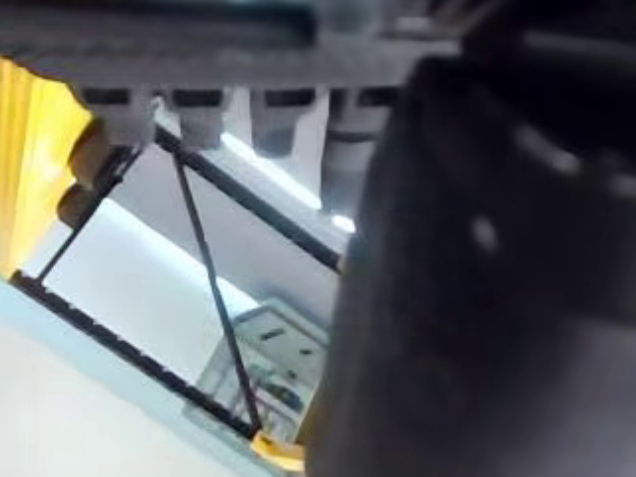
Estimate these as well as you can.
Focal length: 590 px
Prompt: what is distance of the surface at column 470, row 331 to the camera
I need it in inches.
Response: Estimated at 2.1 inches.

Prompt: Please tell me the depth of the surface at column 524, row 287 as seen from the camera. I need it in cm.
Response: I'd say 5.0 centimeters.

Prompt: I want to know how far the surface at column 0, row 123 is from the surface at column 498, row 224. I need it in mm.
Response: Somewhere around 644 millimeters.

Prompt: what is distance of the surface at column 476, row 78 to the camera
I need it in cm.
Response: It's roughly 5.2 centimeters from the lens.

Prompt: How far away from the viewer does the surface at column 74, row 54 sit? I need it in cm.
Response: Somewhere near 6.2 centimeters.

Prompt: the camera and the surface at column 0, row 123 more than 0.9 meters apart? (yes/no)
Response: No.

